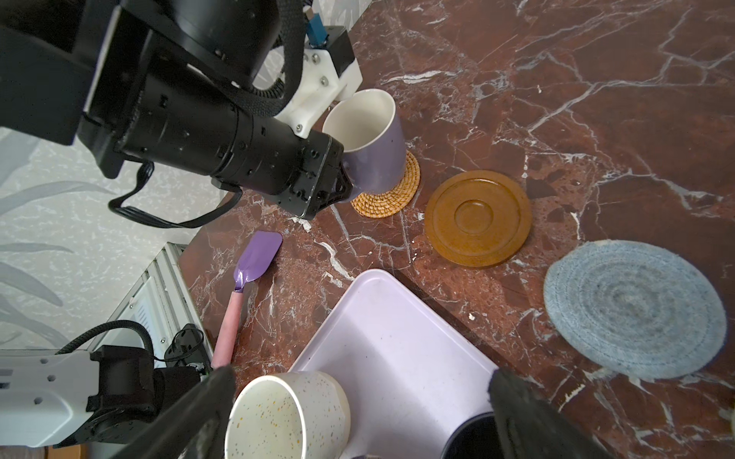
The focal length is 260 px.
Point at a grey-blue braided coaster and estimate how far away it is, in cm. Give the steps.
Location: (634, 306)
Endpoints: (614, 370), (655, 246)
Apparent size = √((655 − 614)² + (370 − 246)²) = 131 px
Actual size ≈ 10.4 cm
Depth = focal length × actual size / apparent size = 260 × 10.4 / 131 = 20.6 cm
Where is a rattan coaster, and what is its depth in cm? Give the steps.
Location: (376, 206)
Endpoints: (364, 216), (419, 167)
Apparent size = √((419 − 364)² + (216 − 167)²) = 74 px
Actual size ≈ 9.6 cm
Depth = focal length × actual size / apparent size = 260 × 9.6 / 74 = 33.7 cm
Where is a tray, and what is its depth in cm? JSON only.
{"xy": [412, 373], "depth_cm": 27.1}
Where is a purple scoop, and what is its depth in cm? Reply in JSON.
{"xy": [264, 244], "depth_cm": 42.0}
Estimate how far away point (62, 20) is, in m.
0.11
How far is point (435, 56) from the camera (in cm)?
40.8
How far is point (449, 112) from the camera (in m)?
0.36
